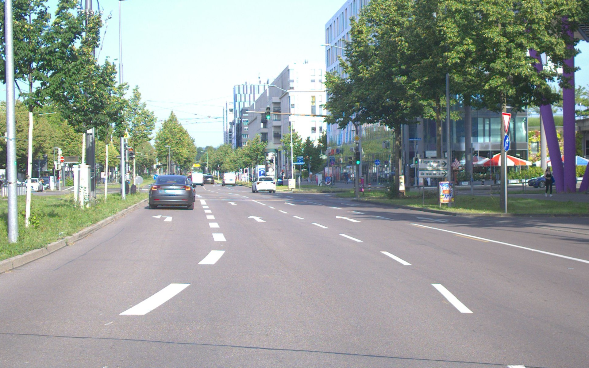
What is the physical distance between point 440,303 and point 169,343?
3.90 m

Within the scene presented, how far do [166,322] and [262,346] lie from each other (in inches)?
62.2

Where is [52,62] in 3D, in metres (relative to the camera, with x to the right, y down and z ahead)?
(-5.52, -2.70, 24.21)

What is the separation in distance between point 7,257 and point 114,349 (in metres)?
7.45

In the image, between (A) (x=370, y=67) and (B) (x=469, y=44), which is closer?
(B) (x=469, y=44)

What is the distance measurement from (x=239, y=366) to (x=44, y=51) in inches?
670

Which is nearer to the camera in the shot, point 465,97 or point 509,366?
point 509,366

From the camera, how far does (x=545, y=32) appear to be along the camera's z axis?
1463 inches

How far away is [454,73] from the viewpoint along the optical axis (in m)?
40.5

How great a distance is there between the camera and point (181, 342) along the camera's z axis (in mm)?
8843

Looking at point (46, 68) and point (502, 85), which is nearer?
point (46, 68)

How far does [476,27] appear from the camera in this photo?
37.8m

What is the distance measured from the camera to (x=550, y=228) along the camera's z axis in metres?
27.6

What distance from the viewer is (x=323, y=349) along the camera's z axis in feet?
27.8

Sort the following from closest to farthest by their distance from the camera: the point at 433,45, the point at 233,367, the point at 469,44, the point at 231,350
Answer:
the point at 233,367
the point at 231,350
the point at 469,44
the point at 433,45

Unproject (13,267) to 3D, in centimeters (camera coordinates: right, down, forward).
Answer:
(-387, 121, 1460)

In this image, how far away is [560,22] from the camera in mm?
38602

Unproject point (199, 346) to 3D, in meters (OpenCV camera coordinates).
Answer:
(-0.75, 1.33, 8.46)

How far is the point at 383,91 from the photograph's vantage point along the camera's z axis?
5743 centimetres

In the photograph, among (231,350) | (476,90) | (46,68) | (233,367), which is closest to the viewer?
(233,367)

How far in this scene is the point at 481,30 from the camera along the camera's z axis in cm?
3867

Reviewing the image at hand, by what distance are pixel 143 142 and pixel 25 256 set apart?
54.1 meters

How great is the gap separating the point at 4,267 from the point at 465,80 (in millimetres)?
34847
